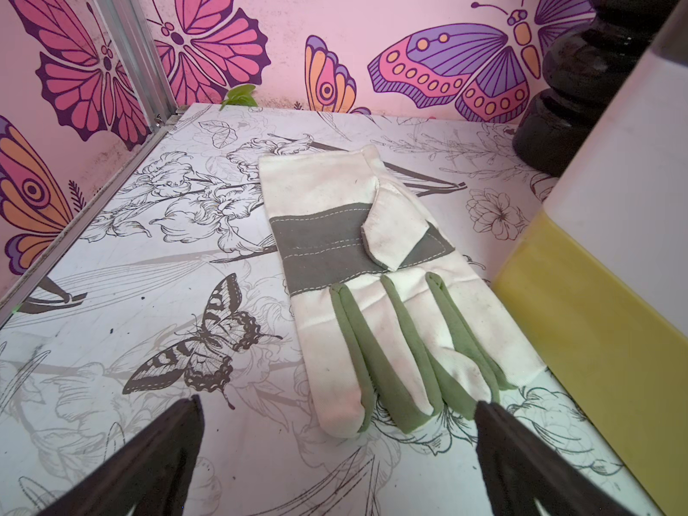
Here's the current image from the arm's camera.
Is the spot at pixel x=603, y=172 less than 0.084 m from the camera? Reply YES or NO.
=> NO
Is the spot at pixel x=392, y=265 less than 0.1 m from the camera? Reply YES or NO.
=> NO
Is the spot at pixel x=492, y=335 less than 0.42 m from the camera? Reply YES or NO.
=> YES
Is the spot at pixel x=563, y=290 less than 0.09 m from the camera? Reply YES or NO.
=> NO
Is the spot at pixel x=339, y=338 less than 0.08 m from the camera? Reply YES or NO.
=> NO
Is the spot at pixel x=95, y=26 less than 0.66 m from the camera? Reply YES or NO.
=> YES
